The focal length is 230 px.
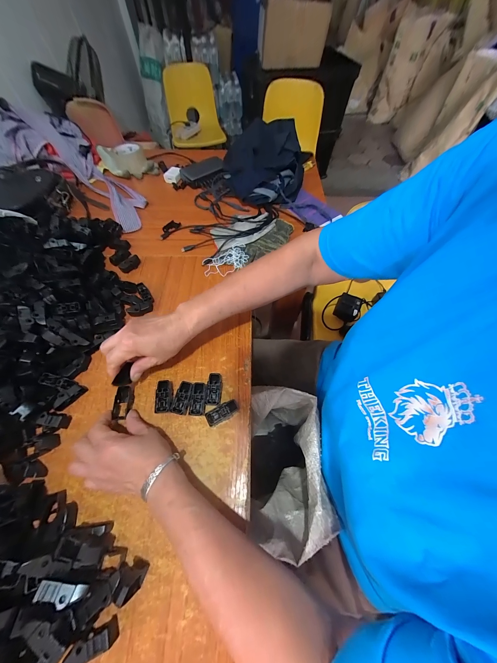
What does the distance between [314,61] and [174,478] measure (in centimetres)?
244.7

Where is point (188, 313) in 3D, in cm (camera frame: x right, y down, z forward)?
(-8.8, -2.6, 33.7)

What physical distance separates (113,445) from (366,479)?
292mm

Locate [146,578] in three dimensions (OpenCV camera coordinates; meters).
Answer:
(-0.121, 0.294, 0.273)

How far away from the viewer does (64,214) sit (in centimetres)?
57.9

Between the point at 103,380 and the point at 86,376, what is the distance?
3.3 centimetres

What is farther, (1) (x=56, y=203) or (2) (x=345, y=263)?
(1) (x=56, y=203)

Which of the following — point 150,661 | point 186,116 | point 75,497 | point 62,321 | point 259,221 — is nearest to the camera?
point 150,661

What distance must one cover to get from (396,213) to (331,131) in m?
1.962

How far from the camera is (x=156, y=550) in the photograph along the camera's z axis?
286mm

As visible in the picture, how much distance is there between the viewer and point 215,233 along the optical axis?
1.777 feet

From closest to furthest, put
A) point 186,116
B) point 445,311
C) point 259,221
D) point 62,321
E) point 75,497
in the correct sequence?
1. point 445,311
2. point 75,497
3. point 62,321
4. point 259,221
5. point 186,116

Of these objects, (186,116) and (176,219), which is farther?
(186,116)

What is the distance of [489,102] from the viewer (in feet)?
4.943

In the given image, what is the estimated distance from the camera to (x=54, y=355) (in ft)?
1.209

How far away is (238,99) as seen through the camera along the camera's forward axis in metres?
2.072

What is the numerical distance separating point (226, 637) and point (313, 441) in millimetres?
234

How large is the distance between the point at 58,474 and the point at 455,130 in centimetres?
279.7

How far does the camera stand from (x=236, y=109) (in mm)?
2152

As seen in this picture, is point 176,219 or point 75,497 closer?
point 75,497

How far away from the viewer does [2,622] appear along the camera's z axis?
231mm

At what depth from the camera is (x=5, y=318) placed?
38.0 centimetres

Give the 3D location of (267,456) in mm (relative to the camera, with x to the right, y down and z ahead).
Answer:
(56, 371, 678)
